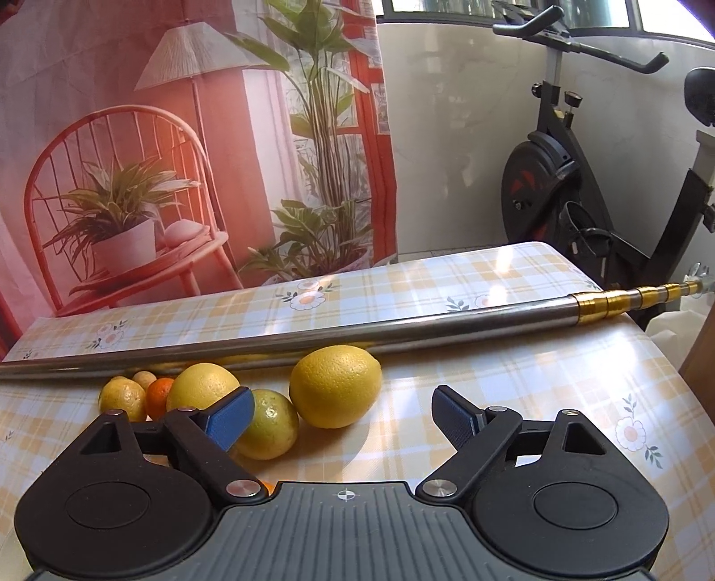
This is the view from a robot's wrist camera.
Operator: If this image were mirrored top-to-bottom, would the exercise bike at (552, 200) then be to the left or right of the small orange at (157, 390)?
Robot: right
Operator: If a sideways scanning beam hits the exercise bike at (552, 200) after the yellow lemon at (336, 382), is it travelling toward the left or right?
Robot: right
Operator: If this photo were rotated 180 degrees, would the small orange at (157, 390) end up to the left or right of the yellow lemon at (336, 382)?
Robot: right
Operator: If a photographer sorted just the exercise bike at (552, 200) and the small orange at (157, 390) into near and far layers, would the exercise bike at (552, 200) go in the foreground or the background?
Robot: the background
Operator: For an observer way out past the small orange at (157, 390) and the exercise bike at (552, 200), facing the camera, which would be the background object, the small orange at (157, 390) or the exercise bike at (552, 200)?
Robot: the small orange
